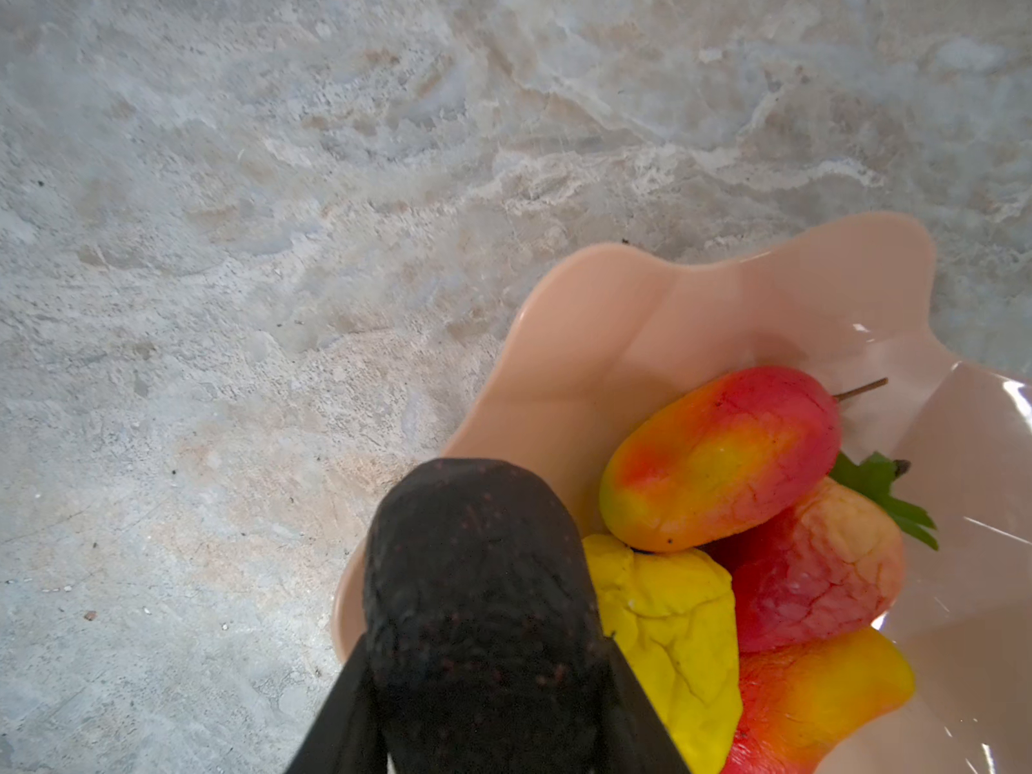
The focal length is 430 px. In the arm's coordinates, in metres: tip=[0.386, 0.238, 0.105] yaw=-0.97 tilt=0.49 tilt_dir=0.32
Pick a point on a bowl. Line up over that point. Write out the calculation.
Bowl: at (616, 281)
Going straight down, the gripper lands at: (511, 652)
Gap right in the image ~ 0.035 m
Gap up in the image ~ 0.084 m
Image right, in the arm's axes = (cos(yaw), sin(yaw)) = (cos(-0.97), sin(-0.97)) = (0.565, -0.825)
Image up, in the arm's axes = (-sin(yaw), cos(yaw)) = (0.825, 0.565)
Move = gap right * image right + gap up * image up = 0.035 * (0.565, -0.825) + 0.084 * (0.825, 0.565) = (0.089, 0.019) m
New position = tip + move = (0.386, 0.238) + (0.089, 0.019) = (0.475, 0.257) m
Length of the move = sqrt(0.089**2 + 0.019**2) = 0.091 m
Lined up already (within 0.02 m)? 0.091 >= 0.02, so no
